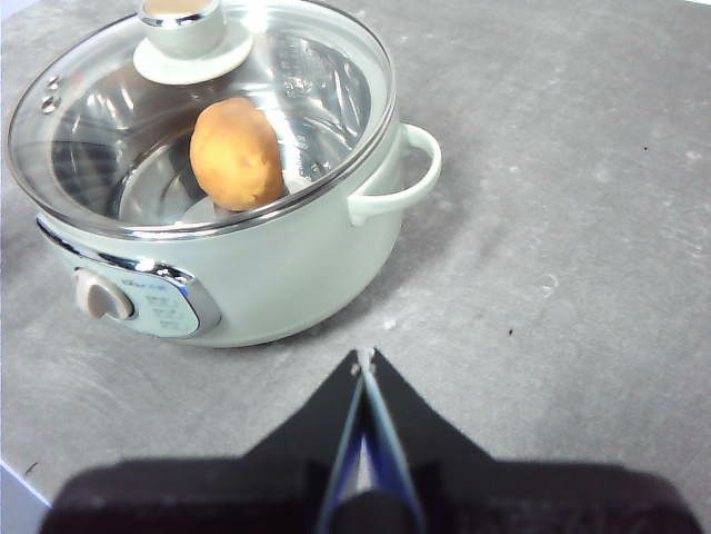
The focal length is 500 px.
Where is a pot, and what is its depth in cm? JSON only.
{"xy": [163, 264], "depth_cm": 26.1}
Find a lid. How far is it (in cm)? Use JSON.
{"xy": [100, 134], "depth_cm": 36.0}
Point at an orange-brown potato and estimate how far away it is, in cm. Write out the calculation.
Location: (236, 161)
Edges: (193, 165), (277, 144)
Size in pixels = sqrt((277 - 193)^2 + (165 - 144)^2) = 87 px
Physical size ≈ 5.9 cm
Depth = focal length * physical size / size in pixels = 500 * 5.9 / 87 = 33.9 cm
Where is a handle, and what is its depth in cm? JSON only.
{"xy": [363, 206], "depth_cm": 27.9}
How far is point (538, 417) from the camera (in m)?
0.32
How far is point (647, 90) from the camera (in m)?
0.51
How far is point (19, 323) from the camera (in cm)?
38.7
